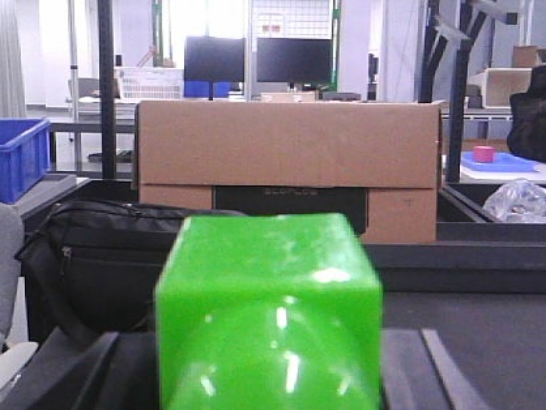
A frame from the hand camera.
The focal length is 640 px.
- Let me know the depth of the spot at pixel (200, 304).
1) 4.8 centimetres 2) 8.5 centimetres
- 2)
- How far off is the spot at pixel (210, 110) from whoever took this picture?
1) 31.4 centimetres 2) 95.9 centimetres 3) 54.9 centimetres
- 2)
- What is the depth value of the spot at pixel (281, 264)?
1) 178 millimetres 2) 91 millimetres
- 2)
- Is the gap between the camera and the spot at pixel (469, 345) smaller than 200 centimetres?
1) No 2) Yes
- 2)
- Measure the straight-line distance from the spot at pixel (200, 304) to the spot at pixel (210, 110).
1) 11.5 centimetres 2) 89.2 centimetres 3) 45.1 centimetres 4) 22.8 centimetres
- 2)
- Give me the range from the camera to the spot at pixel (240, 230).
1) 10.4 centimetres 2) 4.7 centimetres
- 1)
